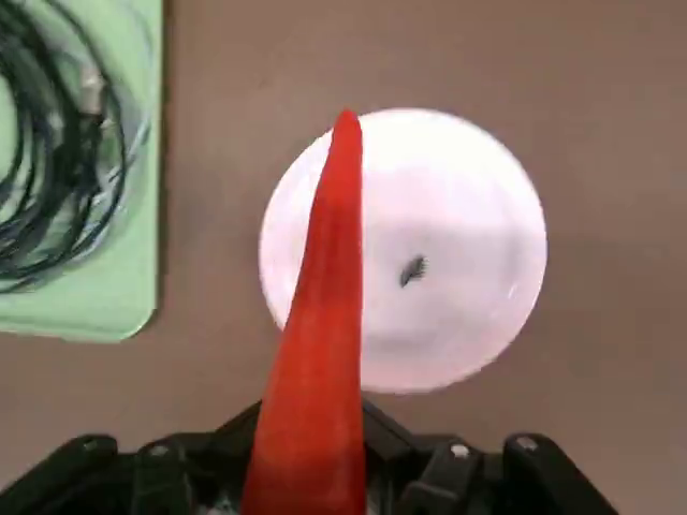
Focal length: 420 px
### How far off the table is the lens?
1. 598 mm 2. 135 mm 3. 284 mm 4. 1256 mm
3

